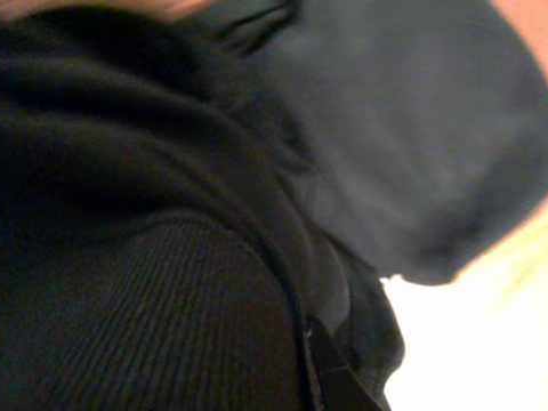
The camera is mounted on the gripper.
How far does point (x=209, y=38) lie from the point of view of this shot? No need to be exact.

Around 192 mm.

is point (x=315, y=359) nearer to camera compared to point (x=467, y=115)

yes

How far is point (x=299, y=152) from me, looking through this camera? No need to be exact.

Depth: 204 mm.

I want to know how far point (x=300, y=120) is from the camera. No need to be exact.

Maybe 201 mm.

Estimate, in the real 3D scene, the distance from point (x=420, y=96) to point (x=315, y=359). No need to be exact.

Roughly 182 mm.

